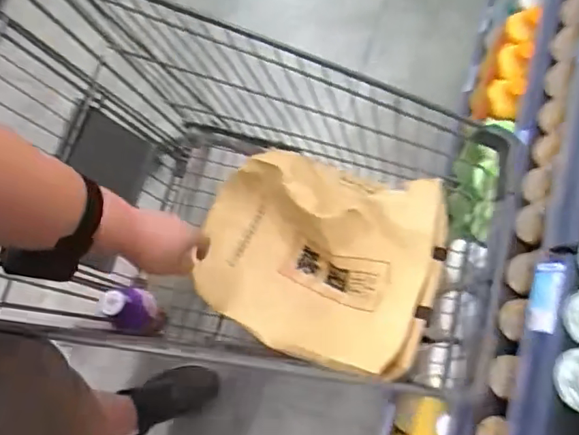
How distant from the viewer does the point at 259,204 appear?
91.7 cm

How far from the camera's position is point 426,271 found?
0.795m

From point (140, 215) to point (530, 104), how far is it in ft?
2.330

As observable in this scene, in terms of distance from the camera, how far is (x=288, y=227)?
88.0 centimetres

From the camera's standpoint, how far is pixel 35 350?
1.802ft

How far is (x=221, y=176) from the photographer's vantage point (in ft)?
3.230

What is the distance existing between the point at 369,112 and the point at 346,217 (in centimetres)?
17.9

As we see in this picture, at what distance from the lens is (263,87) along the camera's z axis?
0.781 metres

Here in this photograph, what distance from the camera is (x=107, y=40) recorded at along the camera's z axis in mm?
830

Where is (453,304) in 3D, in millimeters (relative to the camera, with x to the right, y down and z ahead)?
(264, 140, 842)

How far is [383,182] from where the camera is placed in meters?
0.930

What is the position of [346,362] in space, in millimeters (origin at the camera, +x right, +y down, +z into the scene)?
(79, 200, 732)

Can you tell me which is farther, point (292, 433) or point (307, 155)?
point (292, 433)

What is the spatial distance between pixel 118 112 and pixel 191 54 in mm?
162

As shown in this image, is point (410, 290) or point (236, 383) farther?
point (236, 383)

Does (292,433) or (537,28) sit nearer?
(537,28)

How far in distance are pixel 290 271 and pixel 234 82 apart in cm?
31.5

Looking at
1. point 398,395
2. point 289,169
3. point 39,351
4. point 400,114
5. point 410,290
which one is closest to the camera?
point 39,351

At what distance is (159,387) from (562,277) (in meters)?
0.991

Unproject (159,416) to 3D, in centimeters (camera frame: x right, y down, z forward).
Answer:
(-30.8, 47.2, 128.8)

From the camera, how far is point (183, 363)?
1.295 metres

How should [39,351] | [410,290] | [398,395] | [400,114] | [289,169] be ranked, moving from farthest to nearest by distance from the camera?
[398,395] → [289,169] → [410,290] → [400,114] → [39,351]

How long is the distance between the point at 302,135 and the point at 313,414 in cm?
68.3
